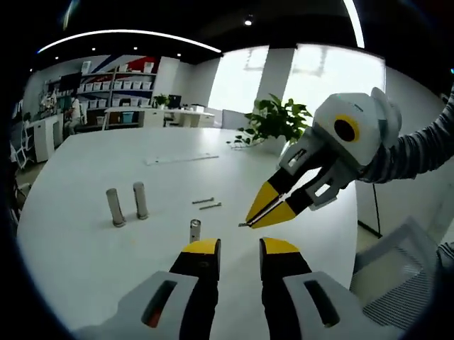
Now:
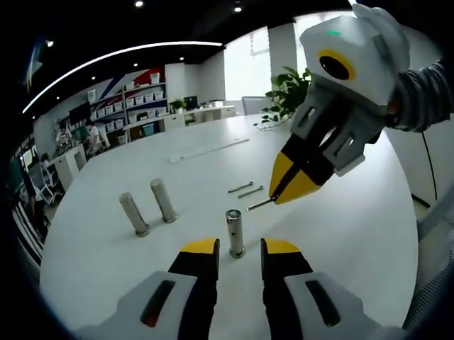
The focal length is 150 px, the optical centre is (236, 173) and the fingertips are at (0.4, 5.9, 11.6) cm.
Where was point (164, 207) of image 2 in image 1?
[141, 206]
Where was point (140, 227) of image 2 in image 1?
[117, 219]
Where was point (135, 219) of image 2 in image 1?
[116, 212]
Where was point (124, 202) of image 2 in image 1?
[110, 195]
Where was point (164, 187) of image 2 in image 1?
[144, 189]
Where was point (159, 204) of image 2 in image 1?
[137, 202]
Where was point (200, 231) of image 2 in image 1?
[169, 232]
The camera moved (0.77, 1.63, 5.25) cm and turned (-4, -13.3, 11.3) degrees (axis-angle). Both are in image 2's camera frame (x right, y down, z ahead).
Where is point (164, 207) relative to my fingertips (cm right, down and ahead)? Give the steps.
Match in image 1: (141, 206)
Lens distortion: too large to triangulate
Estimated depth ≈ 19.1 cm
Right of the camera ≈ -10.1 cm
Down from the camera ≈ 4.9 cm
Offset = (right, down, depth) − fingertips = (-10.1, 4.9, 19.1) − (0.4, 5.9, 11.6) = (-10.5, -1.0, 7.5) cm
Is that point where the fingertips would close? no
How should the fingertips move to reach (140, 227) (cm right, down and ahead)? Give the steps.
Match in image 1: (117, 219)
Lens distortion: too large to triangulate
Estimated depth ≈ 16.8 cm
Right of the camera ≈ -13.5 cm
Down from the camera ≈ 7.6 cm
Offset = (right, down, depth) − fingertips = (-13.5, 7.6, 16.8) − (0.4, 5.9, 11.6) = (-13.9, 1.7, 5.2) cm
Is that point where the fingertips would close? no
